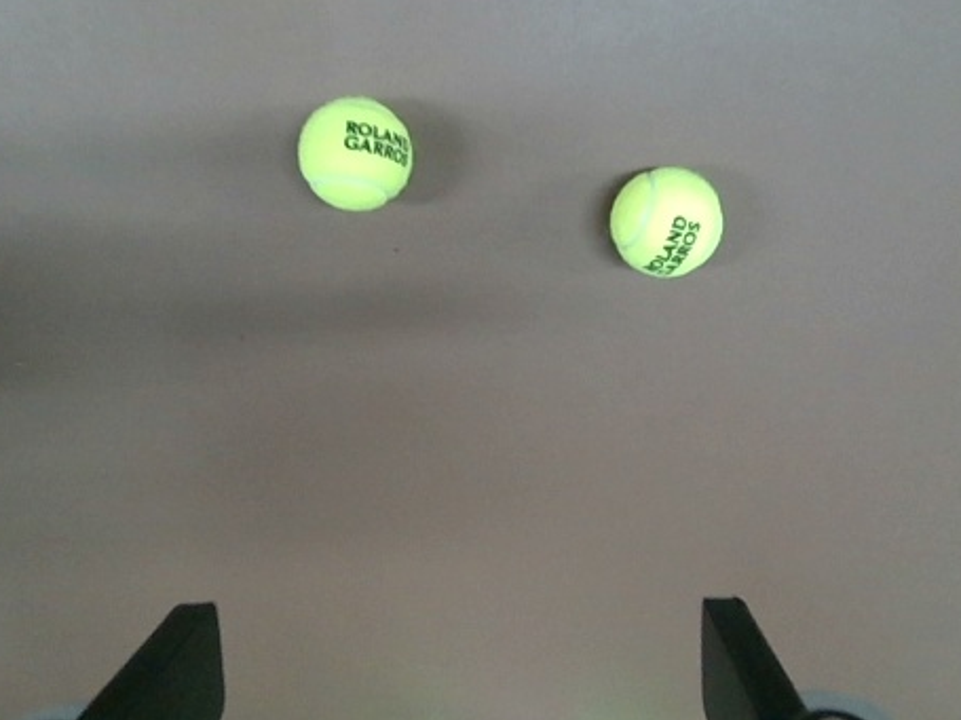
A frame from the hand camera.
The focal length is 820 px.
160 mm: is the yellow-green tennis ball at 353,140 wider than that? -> nope
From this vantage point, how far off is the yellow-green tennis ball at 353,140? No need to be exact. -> Approximately 471 mm.
